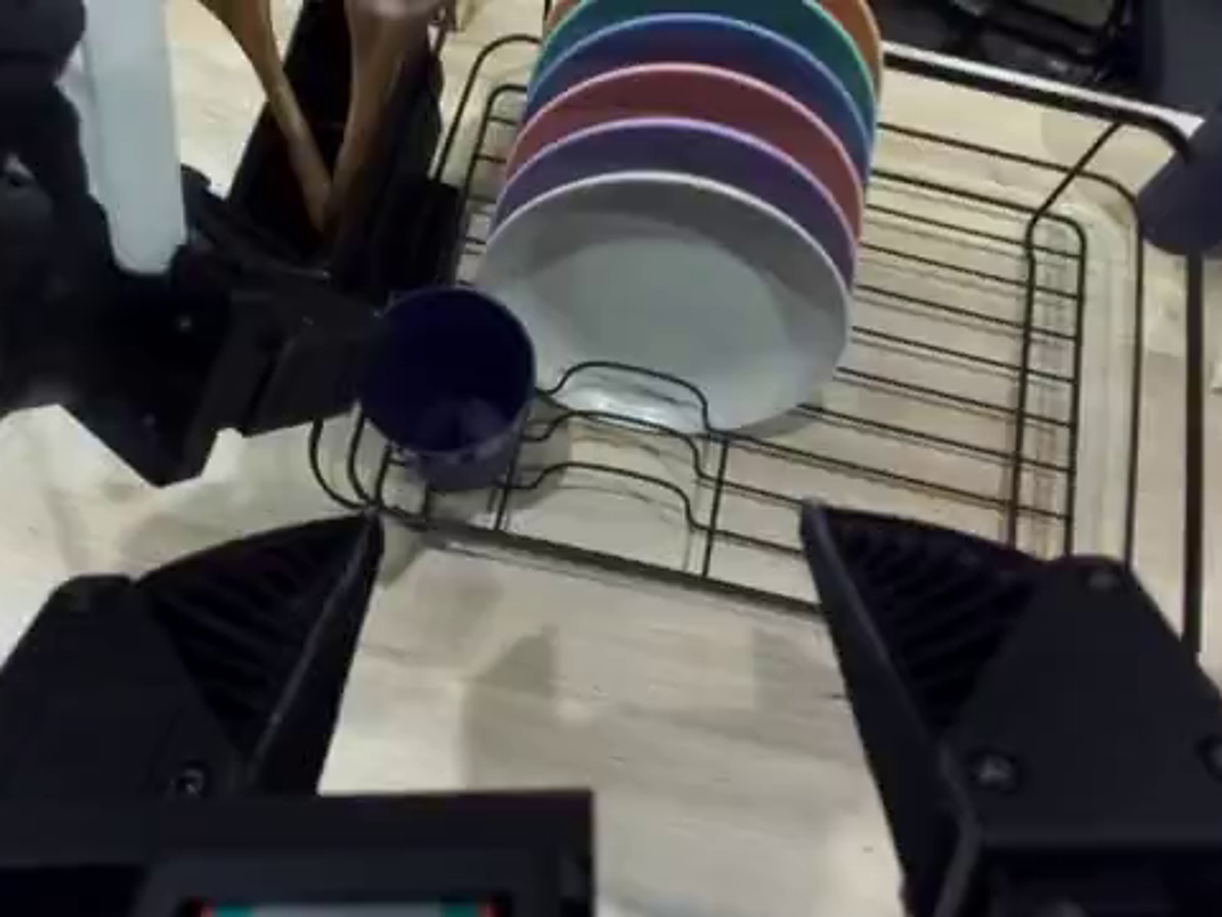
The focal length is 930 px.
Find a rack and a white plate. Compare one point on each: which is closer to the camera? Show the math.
Rack: pixel (943, 436), depth: about 53.1 cm
White plate: pixel (655, 271), depth: about 43.6 cm
Comparison: 43.6 < 53.1
Answer: white plate
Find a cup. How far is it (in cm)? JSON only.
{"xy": [446, 398], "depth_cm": 43.6}
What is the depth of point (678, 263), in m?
0.430
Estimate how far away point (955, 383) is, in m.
0.544
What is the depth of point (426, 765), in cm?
45.8
